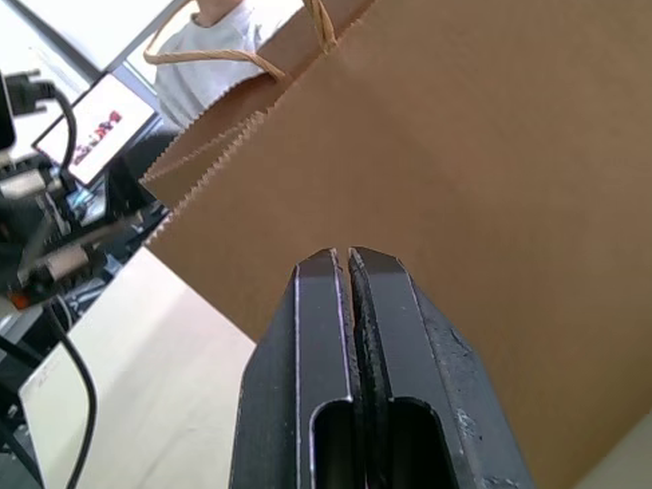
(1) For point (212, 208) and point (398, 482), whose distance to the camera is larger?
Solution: point (212, 208)
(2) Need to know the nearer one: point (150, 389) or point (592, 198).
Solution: point (592, 198)
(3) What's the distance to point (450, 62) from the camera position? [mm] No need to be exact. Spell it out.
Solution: one hundred thirty-two millimetres
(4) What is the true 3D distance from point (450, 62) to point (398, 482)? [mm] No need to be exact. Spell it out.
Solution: one hundred three millimetres
